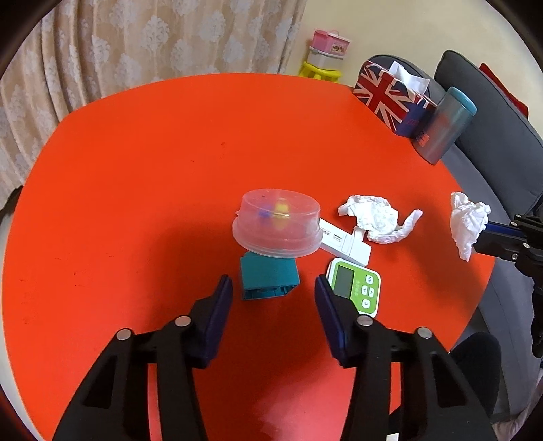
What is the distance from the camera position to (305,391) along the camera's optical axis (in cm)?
10.5

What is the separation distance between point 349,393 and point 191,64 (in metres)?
1.206

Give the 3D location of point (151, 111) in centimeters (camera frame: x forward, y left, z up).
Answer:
(21.8, 17.0, 16.3)

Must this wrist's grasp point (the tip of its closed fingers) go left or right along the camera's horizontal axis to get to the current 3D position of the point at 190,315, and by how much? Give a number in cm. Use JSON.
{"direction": "left", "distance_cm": 3.6}

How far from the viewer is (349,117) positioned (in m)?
0.301

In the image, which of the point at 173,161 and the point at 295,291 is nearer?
the point at 295,291

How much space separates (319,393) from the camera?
10.6cm

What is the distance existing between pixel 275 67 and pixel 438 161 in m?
1.134

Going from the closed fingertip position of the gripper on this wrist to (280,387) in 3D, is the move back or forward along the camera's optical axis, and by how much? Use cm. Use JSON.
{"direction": "back", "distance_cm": 2.5}

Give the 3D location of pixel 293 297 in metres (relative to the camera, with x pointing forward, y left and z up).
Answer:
(0.138, -0.014, -0.047)

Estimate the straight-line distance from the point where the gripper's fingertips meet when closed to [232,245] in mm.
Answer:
42

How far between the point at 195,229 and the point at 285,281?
8.0 centimetres

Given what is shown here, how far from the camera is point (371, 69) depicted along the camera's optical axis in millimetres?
304

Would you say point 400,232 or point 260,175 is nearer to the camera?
point 400,232

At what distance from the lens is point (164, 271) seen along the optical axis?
0.128 m

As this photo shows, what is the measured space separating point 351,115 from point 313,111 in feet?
0.272

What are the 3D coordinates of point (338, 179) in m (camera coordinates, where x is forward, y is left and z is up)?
(0.209, -0.068, 0.053)

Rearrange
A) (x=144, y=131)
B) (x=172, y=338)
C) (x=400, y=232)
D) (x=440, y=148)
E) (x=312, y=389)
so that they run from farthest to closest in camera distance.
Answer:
(x=440, y=148)
(x=144, y=131)
(x=400, y=232)
(x=312, y=389)
(x=172, y=338)

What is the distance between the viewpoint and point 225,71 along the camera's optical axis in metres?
0.872

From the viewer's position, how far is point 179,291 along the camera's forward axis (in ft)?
0.407

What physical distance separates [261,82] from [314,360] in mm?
407

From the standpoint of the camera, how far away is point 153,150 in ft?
0.597

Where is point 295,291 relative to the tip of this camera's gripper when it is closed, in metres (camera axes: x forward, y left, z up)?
(0.010, -0.015, -0.008)

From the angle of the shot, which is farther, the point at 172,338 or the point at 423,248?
the point at 423,248

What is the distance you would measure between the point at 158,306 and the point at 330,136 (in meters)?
0.268

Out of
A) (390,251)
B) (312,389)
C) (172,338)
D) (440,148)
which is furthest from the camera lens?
(440,148)

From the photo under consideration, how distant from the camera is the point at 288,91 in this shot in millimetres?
308
